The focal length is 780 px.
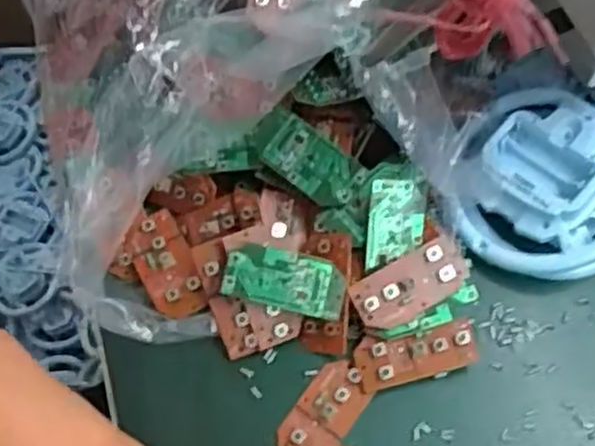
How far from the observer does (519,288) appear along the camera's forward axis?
0.416 meters

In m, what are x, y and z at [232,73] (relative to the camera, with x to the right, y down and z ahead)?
(-0.033, -0.075, 0.400)

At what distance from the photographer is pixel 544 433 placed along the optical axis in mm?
382

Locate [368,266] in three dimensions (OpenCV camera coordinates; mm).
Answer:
(37, 23, 403)

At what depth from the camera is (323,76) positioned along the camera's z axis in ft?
1.334

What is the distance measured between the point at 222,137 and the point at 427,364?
0.158 m

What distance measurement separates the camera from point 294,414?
1.256 ft

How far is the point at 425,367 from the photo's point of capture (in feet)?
1.269

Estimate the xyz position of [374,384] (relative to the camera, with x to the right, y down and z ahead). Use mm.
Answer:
(39, 82, 386)

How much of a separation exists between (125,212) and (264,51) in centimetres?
11.1

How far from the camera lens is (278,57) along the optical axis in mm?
373

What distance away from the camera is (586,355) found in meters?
0.400

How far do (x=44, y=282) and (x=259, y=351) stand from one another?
2.223ft

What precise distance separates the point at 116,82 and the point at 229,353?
0.506 feet

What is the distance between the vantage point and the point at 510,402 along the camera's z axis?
0.390 metres

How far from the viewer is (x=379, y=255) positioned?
402 millimetres

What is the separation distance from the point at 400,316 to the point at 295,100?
123 mm
